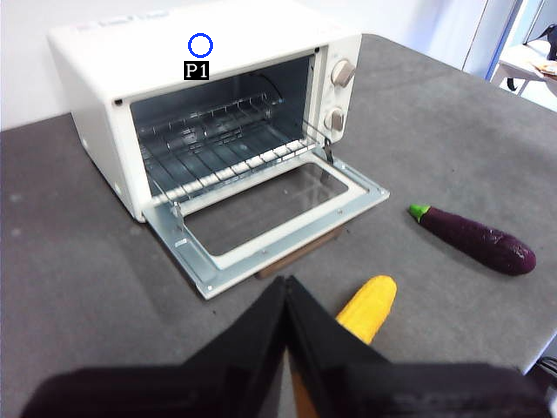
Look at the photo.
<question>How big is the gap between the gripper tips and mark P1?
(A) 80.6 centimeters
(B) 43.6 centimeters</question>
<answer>(B) 43.6 centimeters</answer>
